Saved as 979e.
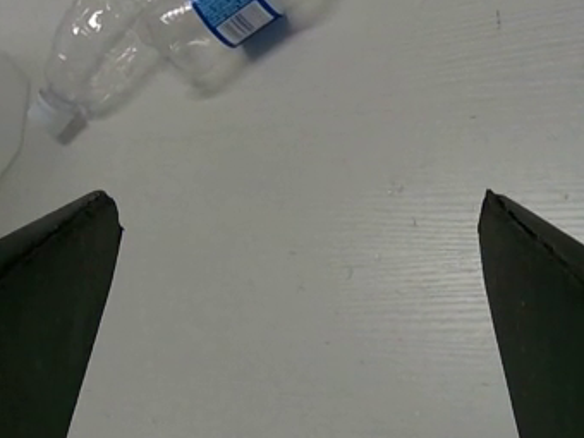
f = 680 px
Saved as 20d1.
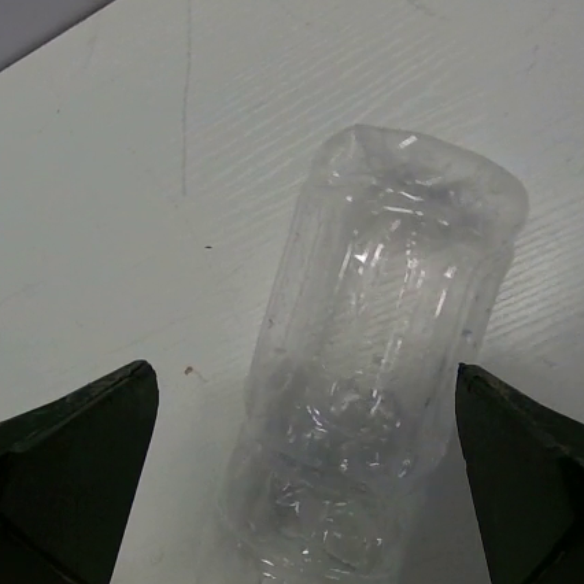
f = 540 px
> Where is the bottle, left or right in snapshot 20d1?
Right
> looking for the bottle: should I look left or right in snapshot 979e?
Left
